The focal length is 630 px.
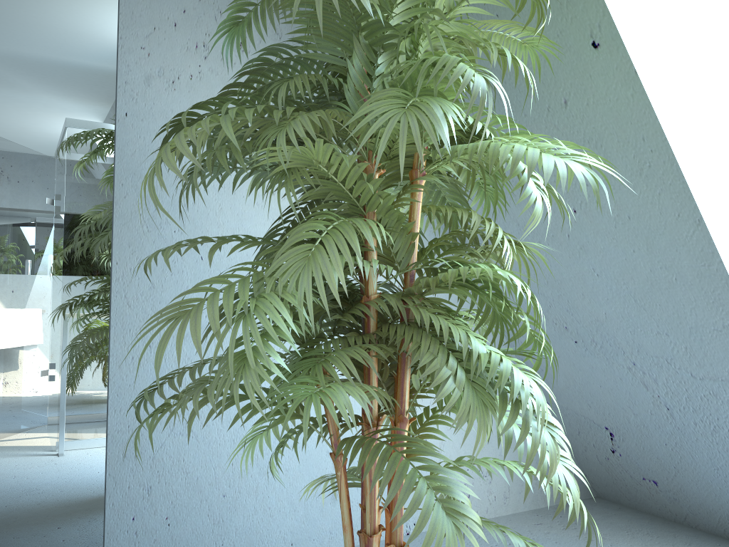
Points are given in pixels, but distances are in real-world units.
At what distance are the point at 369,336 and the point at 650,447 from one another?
1.84 m

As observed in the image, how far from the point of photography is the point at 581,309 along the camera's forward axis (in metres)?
2.33

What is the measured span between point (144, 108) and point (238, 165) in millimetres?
360

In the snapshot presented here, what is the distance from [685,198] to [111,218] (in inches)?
68.4

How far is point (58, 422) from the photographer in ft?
6.41

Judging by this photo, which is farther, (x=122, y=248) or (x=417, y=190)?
(x=122, y=248)

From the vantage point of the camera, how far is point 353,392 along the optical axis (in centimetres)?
100

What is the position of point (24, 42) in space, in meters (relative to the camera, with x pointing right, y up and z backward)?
(-1.05, 0.71, -1.95)

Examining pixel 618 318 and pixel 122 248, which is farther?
pixel 618 318

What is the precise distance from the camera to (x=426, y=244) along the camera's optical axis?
104 inches

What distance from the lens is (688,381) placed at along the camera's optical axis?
2.15m

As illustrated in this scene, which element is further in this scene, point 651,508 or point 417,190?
point 651,508

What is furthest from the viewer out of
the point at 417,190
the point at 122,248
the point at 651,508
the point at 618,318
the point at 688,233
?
the point at 651,508

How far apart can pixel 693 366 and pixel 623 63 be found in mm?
1054

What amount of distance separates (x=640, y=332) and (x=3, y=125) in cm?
217

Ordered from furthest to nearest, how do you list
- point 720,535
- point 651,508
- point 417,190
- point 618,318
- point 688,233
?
1. point 651,508
2. point 720,535
3. point 618,318
4. point 688,233
5. point 417,190

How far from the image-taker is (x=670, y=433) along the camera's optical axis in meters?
2.39

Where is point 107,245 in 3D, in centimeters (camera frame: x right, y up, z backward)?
(-83, 9, -205)

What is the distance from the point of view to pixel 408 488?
1029 mm

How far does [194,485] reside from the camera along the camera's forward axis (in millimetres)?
2131

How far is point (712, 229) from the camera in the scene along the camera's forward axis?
1.76 m

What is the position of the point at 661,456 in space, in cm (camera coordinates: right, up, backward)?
(118, -73, -251)

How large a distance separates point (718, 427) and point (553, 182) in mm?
1032
